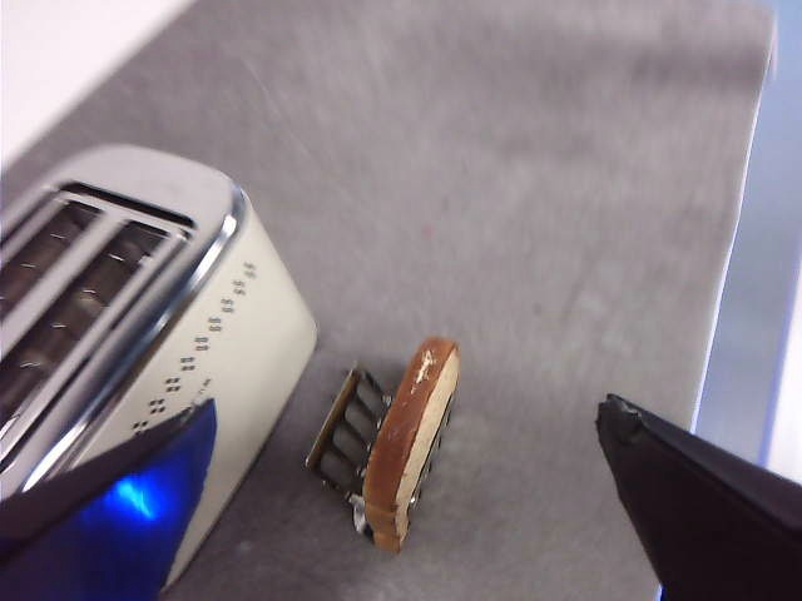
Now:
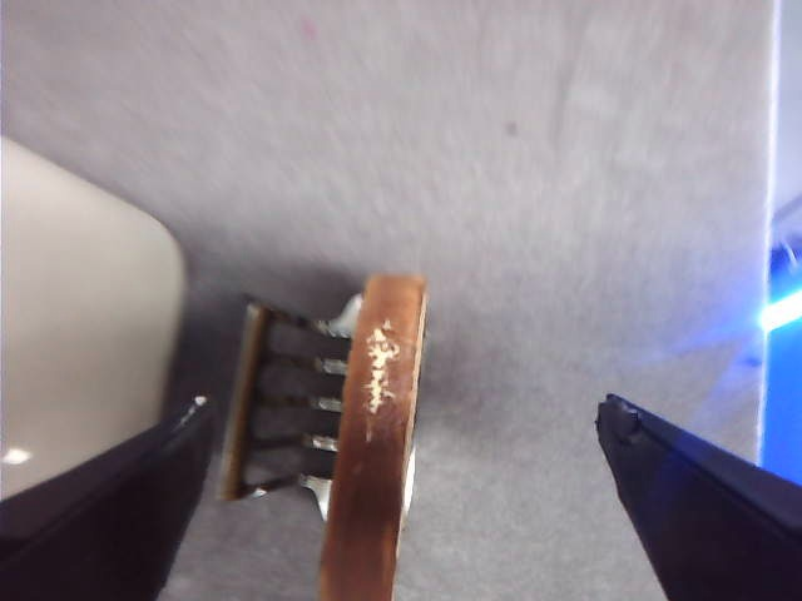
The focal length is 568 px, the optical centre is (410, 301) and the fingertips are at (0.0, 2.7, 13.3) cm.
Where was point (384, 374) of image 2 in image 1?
[426, 369]
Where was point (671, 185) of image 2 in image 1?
[634, 363]
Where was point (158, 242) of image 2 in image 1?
[310, 321]
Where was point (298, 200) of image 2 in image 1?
[394, 321]
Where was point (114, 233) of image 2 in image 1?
[287, 308]
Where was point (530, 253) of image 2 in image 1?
[533, 385]
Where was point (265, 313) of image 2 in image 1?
[359, 373]
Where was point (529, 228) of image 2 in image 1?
[536, 369]
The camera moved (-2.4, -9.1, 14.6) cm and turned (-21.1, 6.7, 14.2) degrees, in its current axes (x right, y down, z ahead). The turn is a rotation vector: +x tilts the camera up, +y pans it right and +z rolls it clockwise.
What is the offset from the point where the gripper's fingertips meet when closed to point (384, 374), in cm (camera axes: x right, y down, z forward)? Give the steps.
In image 1: (426, 369)
Lens distortion: small
Without the rotation = (426, 369) rotated by (21.1, -6.7, -14.2) degrees = (349, 161)
Shift in y = 161 − 374 = -213 px
Pixels from centre = 161 − 301 = -140 px
Depth = (focal length × move down − pixels from centre × move ahead) / shift = (568 × (-9.1) − (-140) × 14.6) / (-213) = (-5168.8 − (-2044)) / (-213) = -3124.8 / (-213) = 14.7 cm
Right of the camera = (x − centre x) × depth / focal length = (384 − 410) × 14.7 / 568 = -0.7 cm
Down from the camera = (y − centre y) × depth / focal length = (374 − 301) × 14.7 / 568 = 1.9 cm
Offset = (right, down, depth) − fingertips = (-0.7, 1.9, 14.7) − (0.0, 2.7, 13.3) = (-0.7, -0.8, 1.4) cm
Between the fingers? no
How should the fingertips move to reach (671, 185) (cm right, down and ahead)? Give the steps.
In image 1: (634, 363)
Lens distortion: small
Without the rotation = (634, 363) rotated by (21.1, -6.7, -14.2) degrees = (551, 104)
Shift in x = 551 − 671 = -120 px
Pixels from centre = 551 − 410 = 141 px
Depth = (focal length × move right − pixels from centre × move ahead) / shift = (568 × (-2.4) − 141 × 14.6) / (-120) = (-1363.2 − 2058.6) / (-120) = -3421.8 / (-120) = 28.5 cm
Right of the camera = (x − centre x) × depth / focal length = (671 − 410) × 28.5 / 568 = 13.1 cm
Down from the camera = (y − centre y) × depth / focal length = (185 − 301) × 28.5 / 568 = -5.8 cm
Offset = (right, down, depth) − fingertips = (13.1, -5.8, 28.5) − (0.0, 2.7, 13.3) = (13.1, -8.5, 15.2) cm
Between the fingers? no
